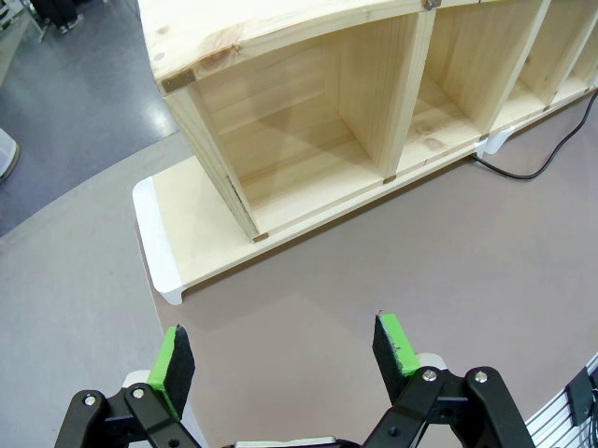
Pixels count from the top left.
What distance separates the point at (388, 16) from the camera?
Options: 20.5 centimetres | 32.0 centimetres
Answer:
20.5 centimetres
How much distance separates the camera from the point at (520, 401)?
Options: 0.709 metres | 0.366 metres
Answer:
0.366 metres
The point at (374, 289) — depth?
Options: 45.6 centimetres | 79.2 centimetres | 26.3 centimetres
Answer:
45.6 centimetres
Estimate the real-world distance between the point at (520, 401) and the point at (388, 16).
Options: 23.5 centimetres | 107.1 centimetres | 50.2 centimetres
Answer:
50.2 centimetres
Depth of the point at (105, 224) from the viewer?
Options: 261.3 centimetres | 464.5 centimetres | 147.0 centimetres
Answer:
147.0 centimetres
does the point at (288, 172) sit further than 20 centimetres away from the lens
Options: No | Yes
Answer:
Yes
